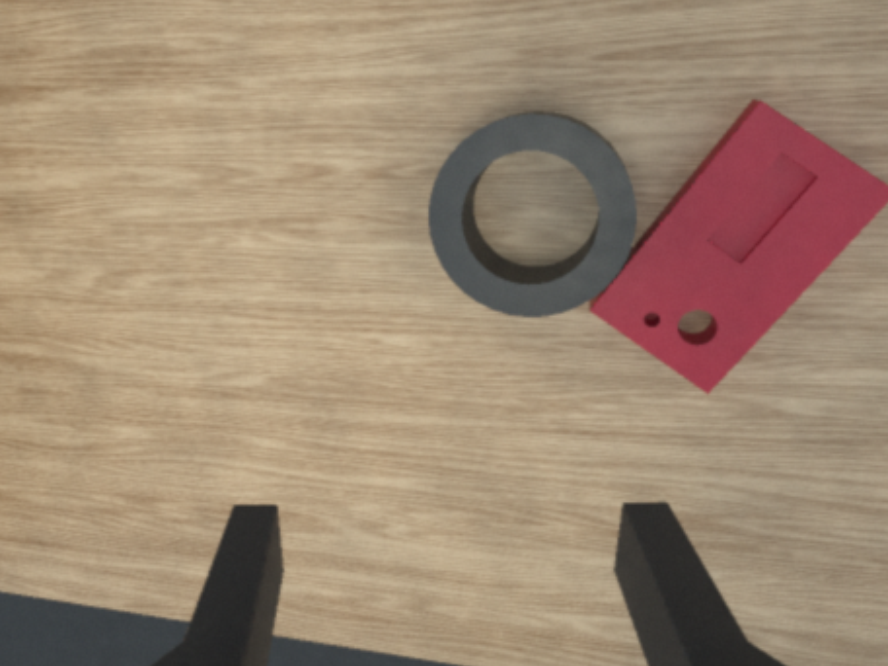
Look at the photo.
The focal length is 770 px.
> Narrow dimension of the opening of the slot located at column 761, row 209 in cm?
2.3
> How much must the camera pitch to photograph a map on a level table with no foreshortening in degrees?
21
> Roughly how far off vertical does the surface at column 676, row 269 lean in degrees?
90
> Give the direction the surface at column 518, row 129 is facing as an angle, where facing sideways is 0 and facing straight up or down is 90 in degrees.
90
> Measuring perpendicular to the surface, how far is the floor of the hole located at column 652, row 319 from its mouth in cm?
1.7
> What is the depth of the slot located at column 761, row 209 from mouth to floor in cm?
0.5
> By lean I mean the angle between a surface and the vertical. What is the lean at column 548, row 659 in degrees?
90
